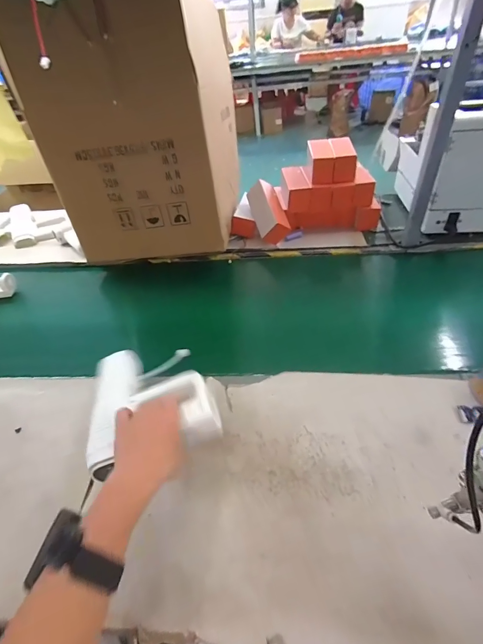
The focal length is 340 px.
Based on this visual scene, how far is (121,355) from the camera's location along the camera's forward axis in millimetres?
586

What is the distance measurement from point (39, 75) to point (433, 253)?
951mm

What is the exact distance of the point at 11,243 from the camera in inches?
41.39

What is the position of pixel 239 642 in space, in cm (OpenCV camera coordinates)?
(-0.2, 34.1, 35.9)

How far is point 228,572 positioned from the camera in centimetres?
40.9

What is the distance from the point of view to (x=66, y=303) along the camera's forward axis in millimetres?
879

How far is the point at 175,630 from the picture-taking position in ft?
1.208

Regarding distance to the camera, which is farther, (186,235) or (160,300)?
(160,300)

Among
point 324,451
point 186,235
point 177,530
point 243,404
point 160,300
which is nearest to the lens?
point 177,530

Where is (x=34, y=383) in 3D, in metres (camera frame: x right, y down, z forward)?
(-0.393, 0.117, 0.643)

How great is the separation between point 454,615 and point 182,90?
0.884 metres

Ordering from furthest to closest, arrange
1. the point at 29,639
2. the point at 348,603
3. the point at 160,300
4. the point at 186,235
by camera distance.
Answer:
the point at 160,300 > the point at 186,235 > the point at 348,603 > the point at 29,639

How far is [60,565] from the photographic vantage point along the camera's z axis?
0.302 m

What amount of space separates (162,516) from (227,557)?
10.1cm

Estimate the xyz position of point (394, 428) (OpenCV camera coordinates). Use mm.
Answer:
(228, 159, 505)

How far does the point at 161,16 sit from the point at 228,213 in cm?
41.6

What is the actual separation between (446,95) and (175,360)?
0.715 meters

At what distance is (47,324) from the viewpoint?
83.2 centimetres

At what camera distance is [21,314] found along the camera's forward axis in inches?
33.04

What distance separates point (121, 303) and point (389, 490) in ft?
2.428

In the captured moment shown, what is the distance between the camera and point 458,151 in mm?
825

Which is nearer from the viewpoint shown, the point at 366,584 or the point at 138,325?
the point at 366,584
